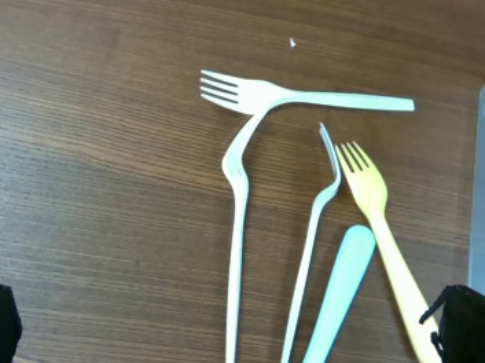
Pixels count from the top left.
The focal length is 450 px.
**Question:** How much do the fingers need to go left or right to get in line with the yellow utensil at (366, 183) in millimeters?
**Answer:** Something like 95 millimeters to the right.

**Question:** Say whether the arm needs to shift left or right to align with the spoon at (357, 245).
**Answer:** Right, I think.

**Question:** Going 96 millimeters along the direction the fingers point: short of the yellow utensil at (366, 183) still?
**Answer:** yes

**Question:** Tell me how far the end effector's fingertips are from the white fork at (247, 95). Use millimeters.
**Answer:** Looks like 241 millimeters.

**Question:** Moving forward 400 millimeters along where it's aimed, does the hand stay short of the spoon at (357, 245)?
**Answer:** no

